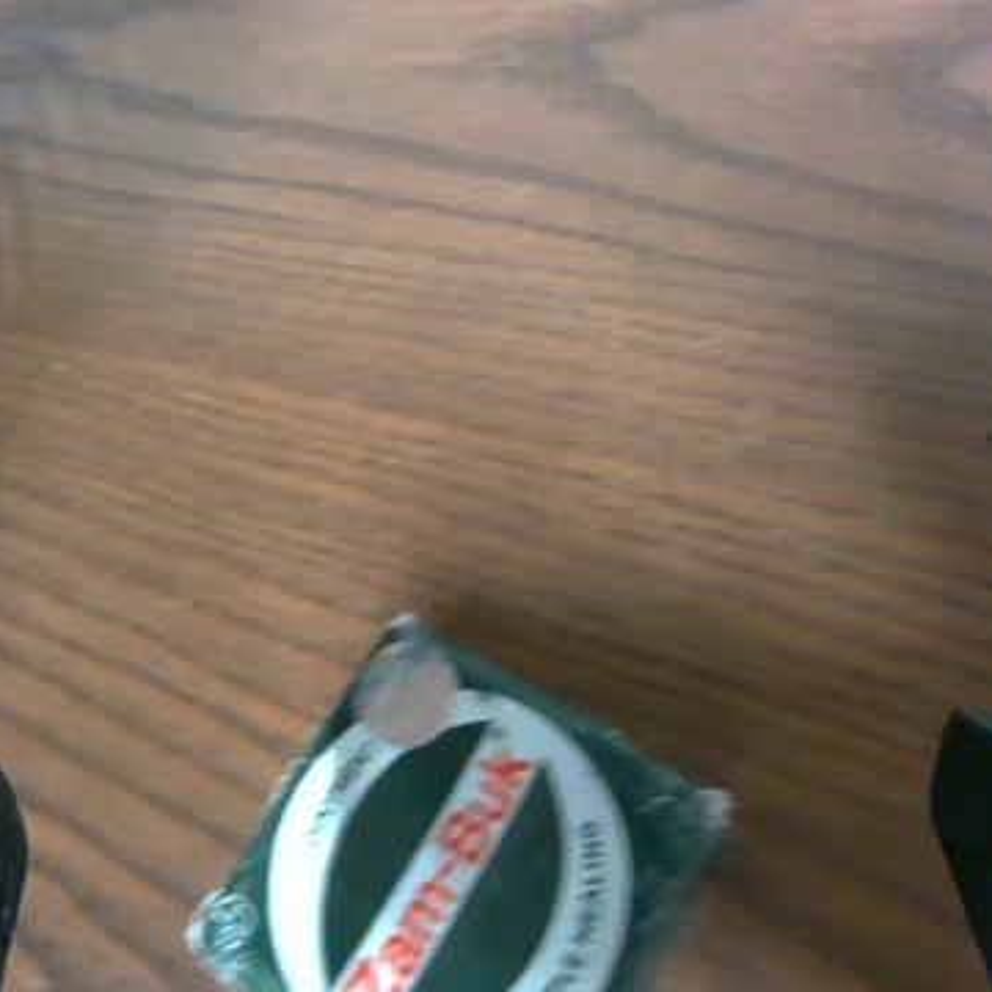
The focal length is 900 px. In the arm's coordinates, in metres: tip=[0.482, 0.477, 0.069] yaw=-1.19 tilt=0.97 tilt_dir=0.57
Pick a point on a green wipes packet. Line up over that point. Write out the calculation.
Green wipes packet: pixel (486, 844)
Spot straight below the gripper: (528, 869)
Error right in the image: about -0.006 m
Error up in the image: about 0.004 m
Image right, in the arm's axes = (cos(yaw), sin(yaw)) = (cos(-1.19), sin(-1.19)) = (0.372, -0.928)
Image up, in the arm's axes = (-sin(yaw), cos(yaw)) = (0.928, 0.372)
Move = error right * image right + error up * image up = -0.006 * (0.372, -0.928) + 0.004 * (0.928, 0.372) = (0.001, 0.007) m
Target = tip + move = (0.482, 0.477) + (0.001, 0.007) = (0.483, 0.484) m
Length of the move = sqrt(0.001^2 + 0.007^2) = 0.007 m
Lined up already (within 0.02 m)? 0.007 < 0.02, so yes
